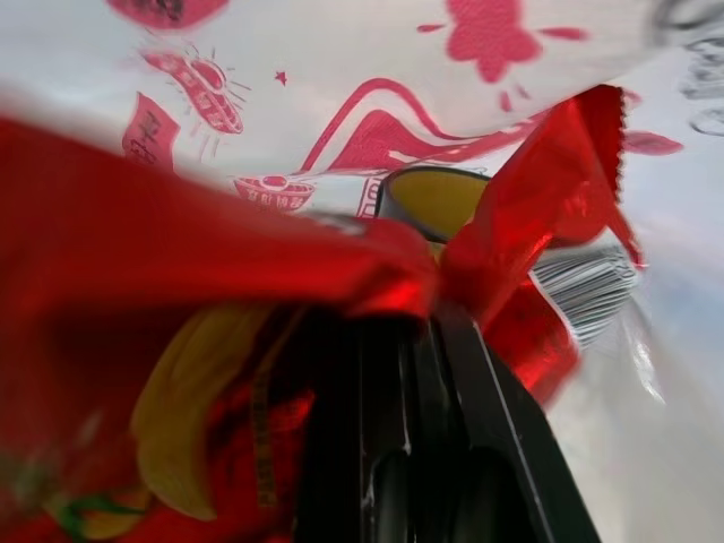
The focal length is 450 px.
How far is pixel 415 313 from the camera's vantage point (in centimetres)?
7.3

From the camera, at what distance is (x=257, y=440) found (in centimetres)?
7.7

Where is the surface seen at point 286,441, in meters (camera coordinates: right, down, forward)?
(-0.012, 0.029, 0.076)

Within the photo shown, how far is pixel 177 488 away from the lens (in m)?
0.08

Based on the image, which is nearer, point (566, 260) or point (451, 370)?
point (451, 370)

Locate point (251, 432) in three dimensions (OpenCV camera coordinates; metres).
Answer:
(-0.018, 0.028, 0.077)

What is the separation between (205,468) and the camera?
0.08 m

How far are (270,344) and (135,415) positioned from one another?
3.2 cm

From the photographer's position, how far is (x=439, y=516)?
0.201ft

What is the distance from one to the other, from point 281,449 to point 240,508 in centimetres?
1.3

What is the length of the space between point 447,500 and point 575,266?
68 mm

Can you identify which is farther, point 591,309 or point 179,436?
point 591,309

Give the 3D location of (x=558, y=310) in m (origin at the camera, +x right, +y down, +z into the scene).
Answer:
(0.045, 0.009, 0.099)

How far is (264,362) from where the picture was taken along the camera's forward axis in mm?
80

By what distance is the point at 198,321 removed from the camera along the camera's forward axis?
0.277 feet

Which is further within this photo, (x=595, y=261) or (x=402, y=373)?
(x=595, y=261)

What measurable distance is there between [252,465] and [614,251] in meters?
0.10

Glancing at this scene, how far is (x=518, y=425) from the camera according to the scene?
6.1 cm

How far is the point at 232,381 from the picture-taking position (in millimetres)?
80

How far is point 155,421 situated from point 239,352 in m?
0.02

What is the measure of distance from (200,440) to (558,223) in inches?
3.19
